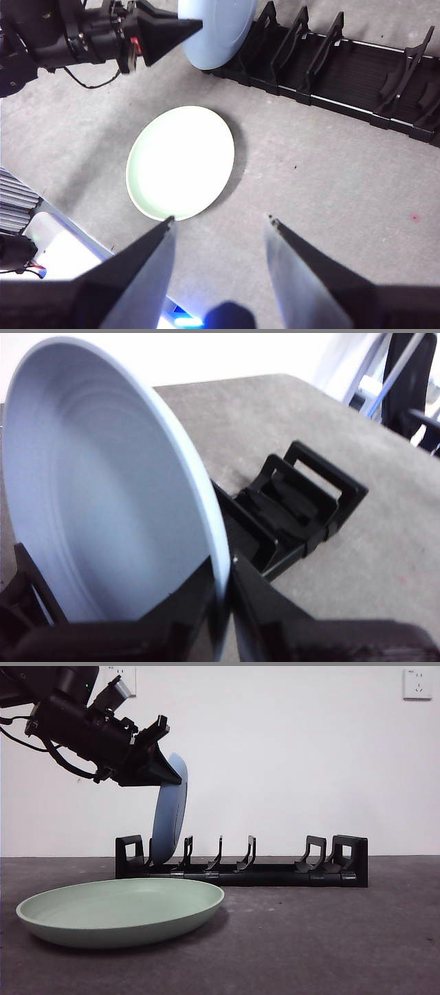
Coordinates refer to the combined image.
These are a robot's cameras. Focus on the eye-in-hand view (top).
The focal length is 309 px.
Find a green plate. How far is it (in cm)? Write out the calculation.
Pixel: (181, 161)
Endpoints: (136, 207), (223, 120)
Size in pixels = sqrt((223 - 136)**2 + (207 - 120)**2) = 123 px
Actual size ~ 20.0 cm
Depth = focal length * actual size / size in pixels = 309 * 20.0 / 123 = 50.2 cm
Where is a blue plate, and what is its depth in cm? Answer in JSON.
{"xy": [220, 28], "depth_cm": 40.7}
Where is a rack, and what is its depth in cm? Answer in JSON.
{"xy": [357, 68], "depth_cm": 45.9}
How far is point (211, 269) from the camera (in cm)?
44.9
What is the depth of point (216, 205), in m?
0.481
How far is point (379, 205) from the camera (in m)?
0.395
